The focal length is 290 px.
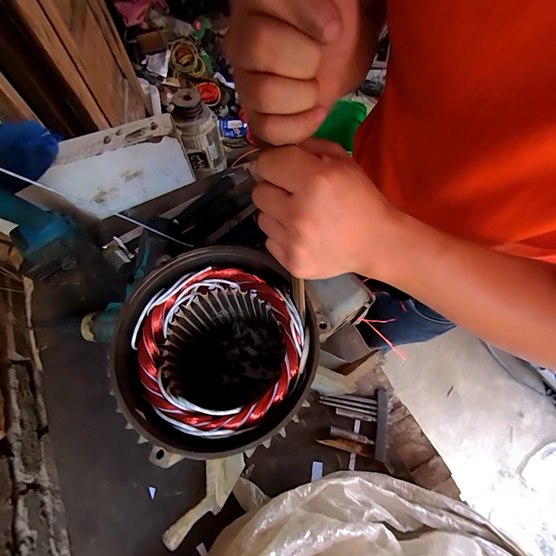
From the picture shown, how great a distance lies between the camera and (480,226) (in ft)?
0.769

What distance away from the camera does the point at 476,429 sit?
1.091m

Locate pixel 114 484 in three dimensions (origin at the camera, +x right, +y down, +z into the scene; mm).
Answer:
(-212, 268, 381)

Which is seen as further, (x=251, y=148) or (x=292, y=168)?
(x=251, y=148)

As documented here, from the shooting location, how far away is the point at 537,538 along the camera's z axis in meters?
0.971

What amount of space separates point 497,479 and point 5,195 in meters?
1.545

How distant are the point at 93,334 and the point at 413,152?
47.2 cm

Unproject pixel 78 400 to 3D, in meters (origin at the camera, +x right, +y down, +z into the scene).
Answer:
(-0.301, 0.184, 0.443)

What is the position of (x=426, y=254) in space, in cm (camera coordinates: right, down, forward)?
(10.8, -1.7, 21.3)

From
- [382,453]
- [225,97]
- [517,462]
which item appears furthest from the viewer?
[225,97]

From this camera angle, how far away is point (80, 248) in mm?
490

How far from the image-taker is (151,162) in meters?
0.515

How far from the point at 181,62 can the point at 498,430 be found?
187.7cm

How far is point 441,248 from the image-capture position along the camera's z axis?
0.211 m

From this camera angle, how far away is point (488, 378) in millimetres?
1133

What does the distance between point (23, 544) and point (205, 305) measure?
0.514 metres

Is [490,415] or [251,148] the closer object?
[490,415]

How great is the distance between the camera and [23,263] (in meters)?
0.442

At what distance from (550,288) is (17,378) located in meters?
0.817

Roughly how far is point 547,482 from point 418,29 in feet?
4.794

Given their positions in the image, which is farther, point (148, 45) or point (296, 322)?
point (148, 45)

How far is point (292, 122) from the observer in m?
0.176

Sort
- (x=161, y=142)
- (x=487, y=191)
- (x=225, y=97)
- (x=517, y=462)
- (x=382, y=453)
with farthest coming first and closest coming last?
1. (x=225, y=97)
2. (x=517, y=462)
3. (x=161, y=142)
4. (x=382, y=453)
5. (x=487, y=191)
